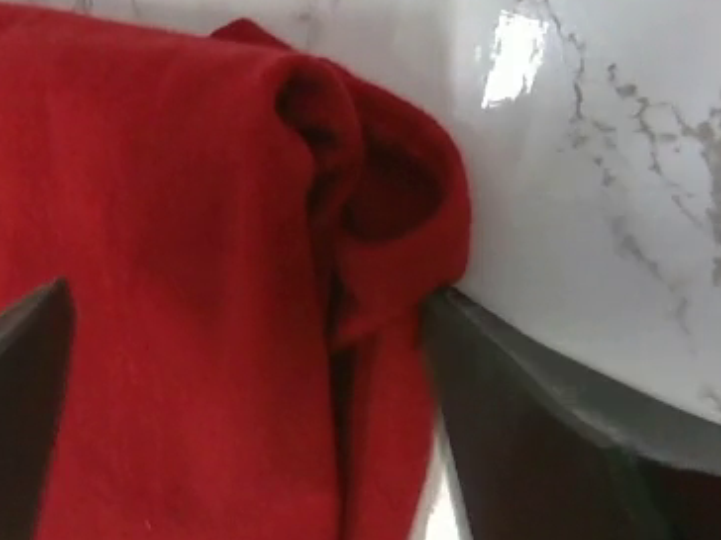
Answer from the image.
> How far back from the lens is the spot at pixel [609, 4]?
4.9 inches
> Where along the depth axis is the spot at pixel [68, 236], counting from the camera?
6.2 inches
> Please compute the straight-line distance between the spot at pixel [68, 236] and the spot at pixel [157, 244].
1.0 inches
